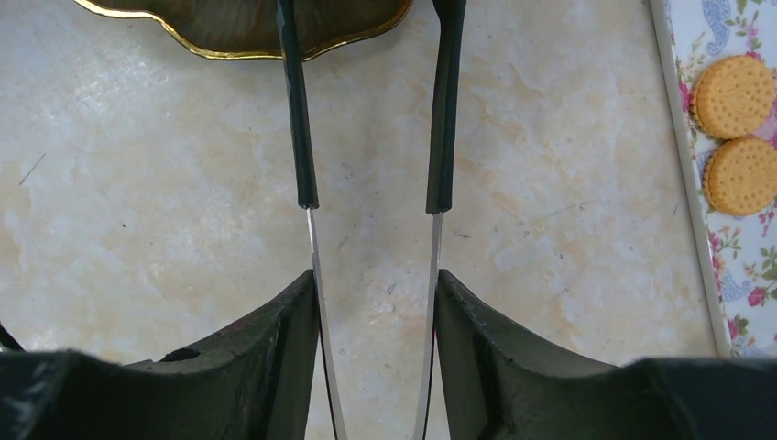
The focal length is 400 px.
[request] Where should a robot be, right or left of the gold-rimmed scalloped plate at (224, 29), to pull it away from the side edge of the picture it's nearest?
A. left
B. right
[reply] B
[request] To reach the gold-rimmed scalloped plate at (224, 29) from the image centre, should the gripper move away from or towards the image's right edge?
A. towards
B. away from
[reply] B
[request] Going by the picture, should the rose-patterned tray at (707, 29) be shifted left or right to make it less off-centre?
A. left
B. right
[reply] A
